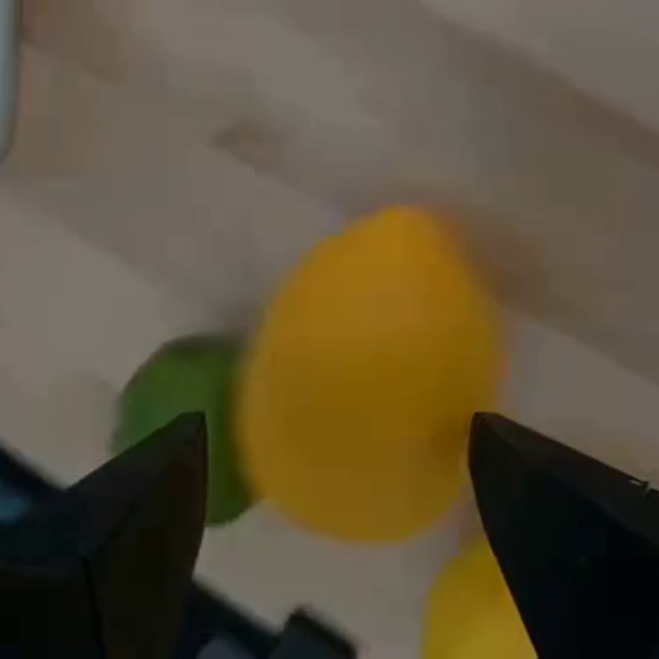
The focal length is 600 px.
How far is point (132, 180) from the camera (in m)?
0.169
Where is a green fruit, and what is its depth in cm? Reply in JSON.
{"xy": [180, 383], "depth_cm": 15.7}
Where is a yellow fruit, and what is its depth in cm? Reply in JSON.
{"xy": [370, 368], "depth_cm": 11.7}
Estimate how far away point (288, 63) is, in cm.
14.1
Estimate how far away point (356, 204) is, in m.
0.147
